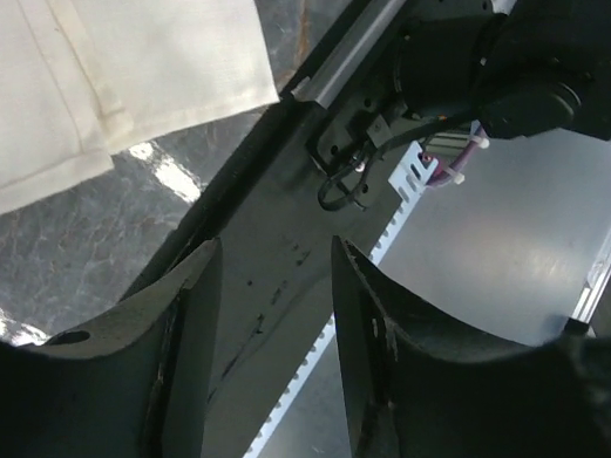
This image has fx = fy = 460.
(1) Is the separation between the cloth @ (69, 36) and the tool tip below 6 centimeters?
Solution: Nope
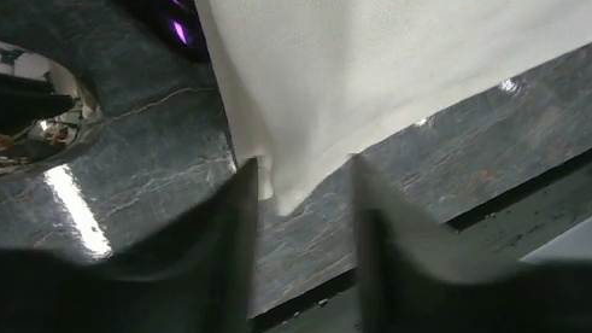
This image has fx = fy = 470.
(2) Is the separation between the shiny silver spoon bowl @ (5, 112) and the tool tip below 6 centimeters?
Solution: Nope
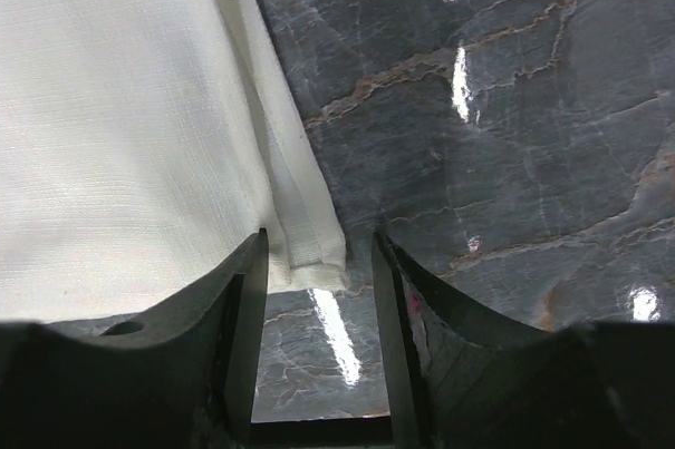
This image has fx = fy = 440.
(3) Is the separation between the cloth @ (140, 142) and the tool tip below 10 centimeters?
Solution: Yep
